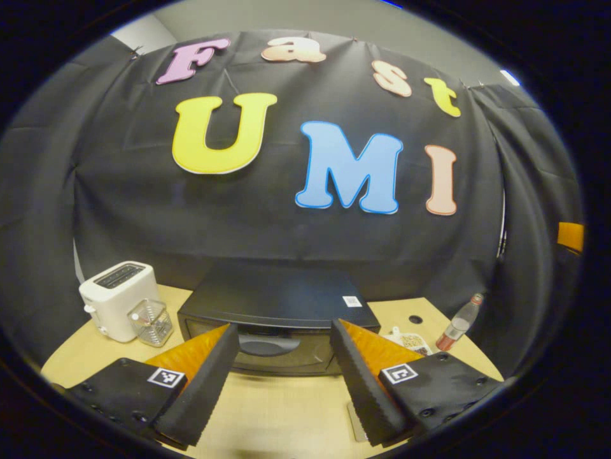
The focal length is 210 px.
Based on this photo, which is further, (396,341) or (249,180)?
(249,180)

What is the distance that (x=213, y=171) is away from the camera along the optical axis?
542mm

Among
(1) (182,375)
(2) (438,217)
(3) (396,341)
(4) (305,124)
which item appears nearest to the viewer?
(1) (182,375)

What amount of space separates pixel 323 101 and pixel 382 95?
9.71 inches

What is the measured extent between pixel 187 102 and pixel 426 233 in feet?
3.303

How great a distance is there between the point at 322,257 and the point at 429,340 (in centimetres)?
46.7

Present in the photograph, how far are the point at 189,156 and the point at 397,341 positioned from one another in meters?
0.861

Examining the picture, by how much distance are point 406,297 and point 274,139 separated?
828mm

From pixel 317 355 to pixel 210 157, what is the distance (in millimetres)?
637

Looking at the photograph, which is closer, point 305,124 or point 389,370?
point 389,370

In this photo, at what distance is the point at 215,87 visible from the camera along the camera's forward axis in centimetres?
49.1

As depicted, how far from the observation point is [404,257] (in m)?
0.679

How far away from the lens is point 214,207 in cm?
56.7

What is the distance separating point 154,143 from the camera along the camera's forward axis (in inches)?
19.22

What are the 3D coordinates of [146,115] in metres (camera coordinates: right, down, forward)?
(-0.561, -0.489, 0.457)

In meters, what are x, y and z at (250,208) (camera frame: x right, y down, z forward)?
(-0.162, -0.072, 0.583)

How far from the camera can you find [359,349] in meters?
0.098

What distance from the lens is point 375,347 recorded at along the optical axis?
0.097m

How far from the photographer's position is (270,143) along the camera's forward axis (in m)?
0.553

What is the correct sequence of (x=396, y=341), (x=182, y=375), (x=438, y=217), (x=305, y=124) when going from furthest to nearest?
(x=438, y=217)
(x=305, y=124)
(x=396, y=341)
(x=182, y=375)

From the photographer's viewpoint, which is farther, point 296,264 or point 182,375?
point 296,264

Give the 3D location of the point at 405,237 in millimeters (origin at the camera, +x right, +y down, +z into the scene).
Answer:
(358, 30, 662)

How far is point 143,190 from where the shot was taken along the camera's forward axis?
512mm
